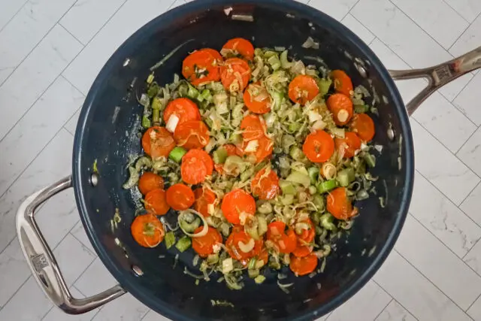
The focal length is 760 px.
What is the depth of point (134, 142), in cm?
75.0
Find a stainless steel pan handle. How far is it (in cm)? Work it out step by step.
Location: (48, 260)
Opposite edges: (25, 200), (80, 313)
Size in the image = √((80 − 25)² + (313 − 200)²) = 126 px
True size ≈ 11.0 cm
Depth = focal length × true size / size in the image = 760 × 11.0 / 126 = 66.3 cm
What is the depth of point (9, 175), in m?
0.787
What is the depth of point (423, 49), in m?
0.781
